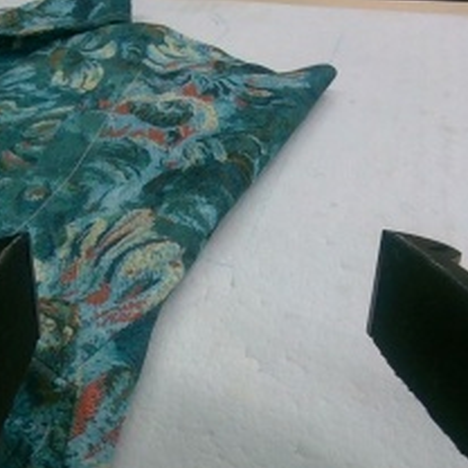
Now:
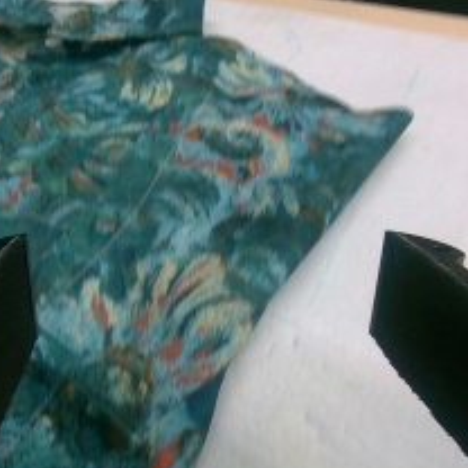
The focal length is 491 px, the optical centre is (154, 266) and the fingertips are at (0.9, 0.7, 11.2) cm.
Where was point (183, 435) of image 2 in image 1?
[111, 372]
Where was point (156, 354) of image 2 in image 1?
[82, 299]
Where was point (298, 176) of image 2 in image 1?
[226, 131]
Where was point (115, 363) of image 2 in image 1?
[39, 313]
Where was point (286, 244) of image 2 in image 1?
[215, 187]
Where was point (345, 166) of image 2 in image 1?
[271, 116]
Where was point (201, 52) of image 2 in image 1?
[130, 38]
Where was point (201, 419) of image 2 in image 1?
[132, 357]
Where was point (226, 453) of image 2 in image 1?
[162, 393]
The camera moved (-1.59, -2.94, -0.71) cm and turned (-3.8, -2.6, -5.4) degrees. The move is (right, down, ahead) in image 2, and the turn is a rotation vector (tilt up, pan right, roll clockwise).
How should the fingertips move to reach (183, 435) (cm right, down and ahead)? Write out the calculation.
Same point in image 1: (111, 372)
Lens distortion: small
Corrected for the turn = (111, 372) rotated by (3.8, 2.6, 5.4) degrees = (126, 335)
Parallax in y = 335 - 435 = -100 px
Pixels from centre = 335 - 266 = 69 px
Depth = (focal length * move down - pixels from centre * move ahead) / parallax = (491 * (-2.94) - 69 * (-0.71)) / (-100) = (-1443.54 - (-48.99)) / (-100) = -1394.55 / (-100) = 13.9 cm
Right of the camera = (x - centre x) * depth / focal length = (183 - 154) * 13.9 / 491 = 0.8 cm
Down from the camera = (y - centre y) * depth / focal length = (435 - 266) * 13.9 / 491 = 4.8 cm
Offset = (right, down, depth) - fingertips = (0.8, 4.8, 13.9) - (0.9, 0.7, 11.2) = (-0.1, 4.1, 2.7) cm
Between the fingers? no
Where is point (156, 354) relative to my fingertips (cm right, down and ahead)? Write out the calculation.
Same point in image 1: (82, 299)
Lens distortion: small
Corrected for the turn = (82, 299) rotated by (3.8, 2.6, 5.4) degrees = (103, 261)
Parallax in y = 261 - 354 = -93 px
Pixels from centre = 261 - 266 = -5 px
Depth = (focal length * move down - pixels from centre * move ahead) / parallax = (491 * (-2.94) - (-5) * (-0.71)) / (-93) = (-1443.54 - 3.55) / (-93) = -1447.09 / (-93) = 15.6 cm
Right of the camera = (x - centre x) * depth / focal length = (156 - 154) * 15.6 / 491 = 0.1 cm
Down from the camera = (y - centre y) * depth / focal length = (354 - 266) * 15.6 / 491 = 2.8 cm
Offset = (right, down, depth) - fingertips = (0.1, 2.8, 15.6) - (0.9, 0.7, 11.2) = (-0.8, 2.1, 4.4) cm
Between the fingers? no
